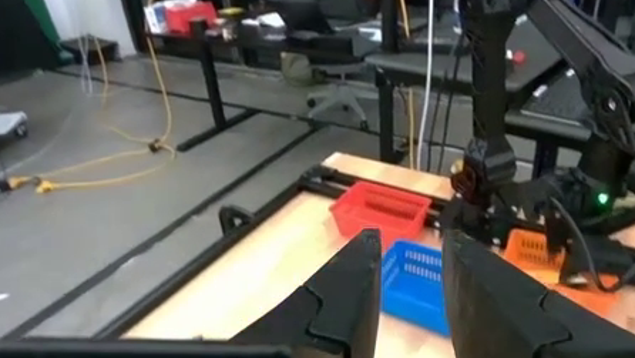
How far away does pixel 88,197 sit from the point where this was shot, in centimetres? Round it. 286 cm.
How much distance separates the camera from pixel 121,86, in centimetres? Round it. 471 cm.
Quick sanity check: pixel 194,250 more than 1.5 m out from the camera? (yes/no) Yes.
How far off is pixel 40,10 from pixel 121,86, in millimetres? 1111 mm.
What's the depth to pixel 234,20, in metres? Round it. 2.89 m.
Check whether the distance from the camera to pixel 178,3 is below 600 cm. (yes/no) Yes.
